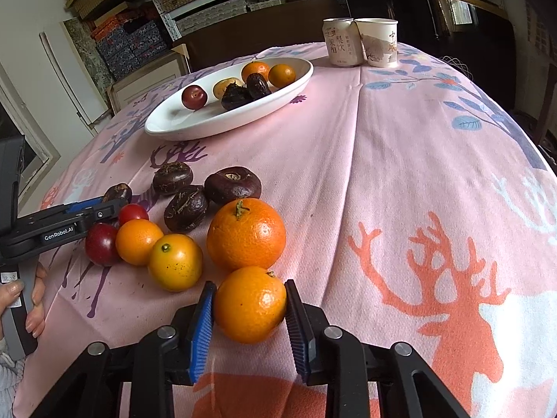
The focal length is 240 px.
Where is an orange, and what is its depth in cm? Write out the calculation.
Pixel: (249, 300)
Opposite edges: (224, 332), (274, 276)
Apparent size = sqrt((274 - 224)**2 + (332 - 276)**2) = 75 px
Physical size ~ 3.3 cm
Distance = focal length * physical size / apparent size = 240 * 3.3 / 75 = 10.6 cm
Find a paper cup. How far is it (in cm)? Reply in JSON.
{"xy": [379, 56], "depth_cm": 26.5}
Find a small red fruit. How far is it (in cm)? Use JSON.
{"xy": [131, 210], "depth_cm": 19.0}
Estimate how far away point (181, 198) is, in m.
0.171
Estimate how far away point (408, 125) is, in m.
0.172
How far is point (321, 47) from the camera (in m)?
0.423
